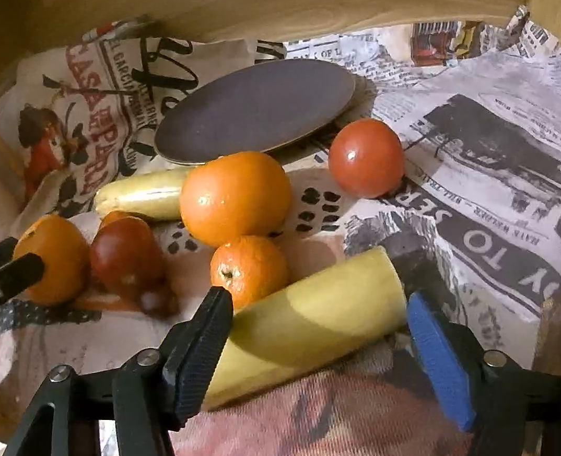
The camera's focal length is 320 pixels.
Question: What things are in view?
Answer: Orange and red round fruits, pale yellow-green long pieces, a dark plate, printed cloth, gripper fingers

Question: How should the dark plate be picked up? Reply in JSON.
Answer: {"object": "dark plate", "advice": "grip it by the rim and keep it level"}

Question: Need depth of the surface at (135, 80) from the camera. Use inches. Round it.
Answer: 13

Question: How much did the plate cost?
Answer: Can't tell from the photo

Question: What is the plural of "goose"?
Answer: Geese

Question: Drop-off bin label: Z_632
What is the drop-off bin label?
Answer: The drop-off bin label is Z_632.

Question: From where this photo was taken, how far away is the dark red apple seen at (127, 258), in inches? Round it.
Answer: 6

